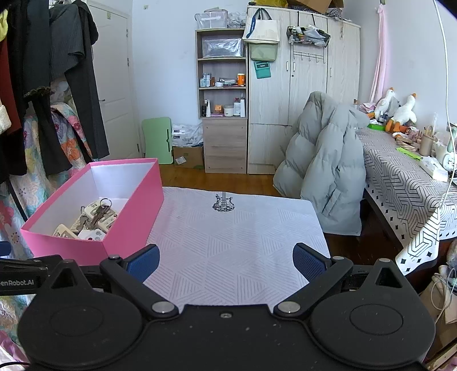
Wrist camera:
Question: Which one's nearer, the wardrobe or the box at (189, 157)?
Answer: The wardrobe

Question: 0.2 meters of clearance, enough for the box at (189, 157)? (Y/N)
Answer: N

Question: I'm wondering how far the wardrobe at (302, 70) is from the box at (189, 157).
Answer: 1.55 meters

